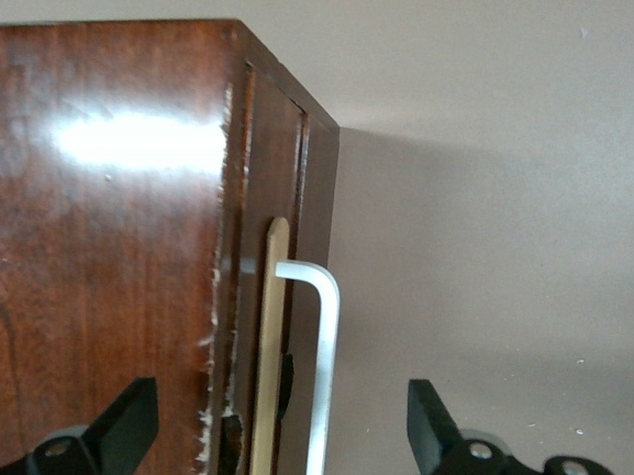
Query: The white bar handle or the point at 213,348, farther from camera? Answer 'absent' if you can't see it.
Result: The white bar handle.
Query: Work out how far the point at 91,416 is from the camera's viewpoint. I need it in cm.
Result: 17 centimeters.
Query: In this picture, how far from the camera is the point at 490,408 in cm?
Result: 34 centimeters.
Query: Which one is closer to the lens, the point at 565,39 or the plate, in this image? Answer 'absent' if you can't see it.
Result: absent
